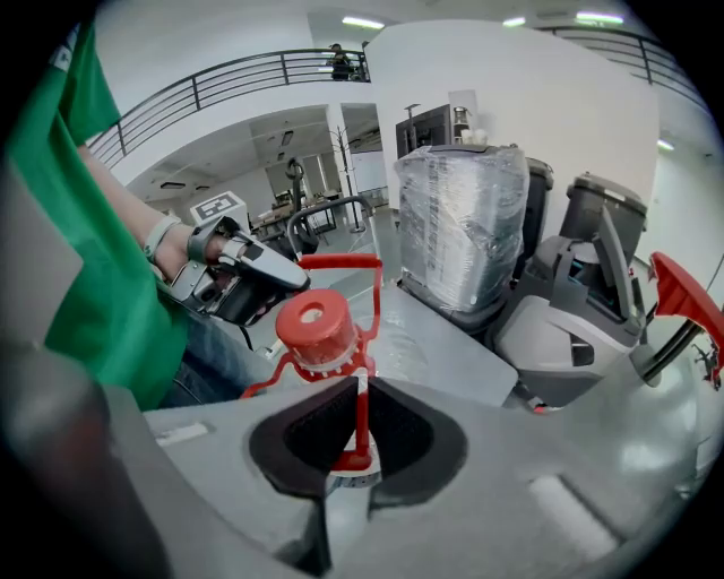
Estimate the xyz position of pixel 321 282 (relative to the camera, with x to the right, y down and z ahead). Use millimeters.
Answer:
(-255, -96, 1078)

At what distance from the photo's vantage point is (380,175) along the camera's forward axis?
336.6 centimetres

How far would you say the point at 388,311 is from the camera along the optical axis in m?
1.158

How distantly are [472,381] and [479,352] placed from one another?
0.184 m

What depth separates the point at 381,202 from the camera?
377.5 centimetres

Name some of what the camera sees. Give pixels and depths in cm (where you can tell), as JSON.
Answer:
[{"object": "cap", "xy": [316, 323]}, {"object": "plastic-wrapped machine", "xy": [457, 226], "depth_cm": 69.6}, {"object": "red handle strut", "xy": [362, 413]}]

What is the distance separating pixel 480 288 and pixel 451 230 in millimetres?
332

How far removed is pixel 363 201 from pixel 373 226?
162 millimetres

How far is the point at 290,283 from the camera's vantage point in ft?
0.553

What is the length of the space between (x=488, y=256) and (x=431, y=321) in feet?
1.696

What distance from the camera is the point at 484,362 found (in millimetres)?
759

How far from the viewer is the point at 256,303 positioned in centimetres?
18.1

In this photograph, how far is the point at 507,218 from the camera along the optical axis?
575 millimetres

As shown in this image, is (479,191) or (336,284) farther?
(336,284)

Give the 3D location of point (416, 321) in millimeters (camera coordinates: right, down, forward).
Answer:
(350, 156, 1055)

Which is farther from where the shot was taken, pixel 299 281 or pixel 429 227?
pixel 429 227

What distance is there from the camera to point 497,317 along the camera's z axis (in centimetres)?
92.1
